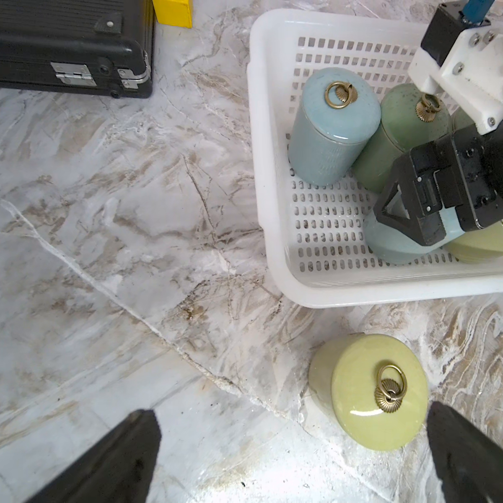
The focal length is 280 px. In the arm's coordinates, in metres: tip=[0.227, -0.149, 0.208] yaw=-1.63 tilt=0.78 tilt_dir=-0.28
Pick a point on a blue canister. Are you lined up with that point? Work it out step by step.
Blue canister: pixel (338, 116)
Where the gripper would land if lowered vertically: (252, 372)
Error right in the image ≈ 0.061 m
Error up in the image ≈ 0.209 m
Image right, in the arm's axes = (cos(yaw), sin(yaw)) = (cos(-1.63), sin(-1.63)) = (-0.059, -0.998)
Image up, in the arm's axes = (-sin(yaw), cos(yaw)) = (0.998, -0.059)
Move = error right × image right + error up × image up = 0.061 × (-0.059, -0.998) + 0.209 × (0.998, -0.059) = (0.205, -0.073) m
Goal = tip + move = (0.227, -0.149) + (0.205, -0.073) = (0.432, -0.222) m
Length of the move = √(0.205² + (-0.073)²) = 0.218 m
Lined up (within 0.02 m)? 0.218 ≥ 0.02, so no
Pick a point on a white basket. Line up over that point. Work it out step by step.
White basket: pixel (327, 271)
Where the gripper would land if lowered vertically: (252, 372)
Error right in the image ≈ 0.079 m
Error up in the image ≈ 0.100 m
Image right, in the arm's axes = (cos(yaw), sin(yaw)) = (cos(-1.63), sin(-1.63)) = (-0.059, -0.998)
Image up, in the arm's axes = (-sin(yaw), cos(yaw)) = (0.998, -0.059)
Move = error right × image right + error up × image up = 0.079 × (-0.059, -0.998) + 0.100 × (0.998, -0.059) = (0.095, -0.085) m
Goal = tip + move = (0.227, -0.149) + (0.095, -0.085) = (0.322, -0.234) m
Length of the move = √(0.095² + (-0.085)²) = 0.127 m
Lined up already (within 0.02 m)? 0.127 ≥ 0.02, so no
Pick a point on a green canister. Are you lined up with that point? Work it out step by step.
Green canister: pixel (413, 124)
Where the gripper would land if lowered vertically: (252, 372)
Error right in the image ≈ 0.138 m
Error up in the image ≈ 0.215 m
Image right, in the arm's axes = (cos(yaw), sin(yaw)) = (cos(-1.63), sin(-1.63)) = (-0.059, -0.998)
Image up, in the arm's axes = (-sin(yaw), cos(yaw)) = (0.998, -0.059)
Move = error right × image right + error up × image up = 0.138 × (-0.059, -0.998) + 0.215 × (0.998, -0.059) = (0.206, -0.150) m
Goal = tip + move = (0.227, -0.149) + (0.206, -0.150) = (0.433, -0.299) m
Length of the move = √(0.206² + (-0.150)²) = 0.255 m
Lined up (within 0.02 m)? 0.255 ≥ 0.02, so no
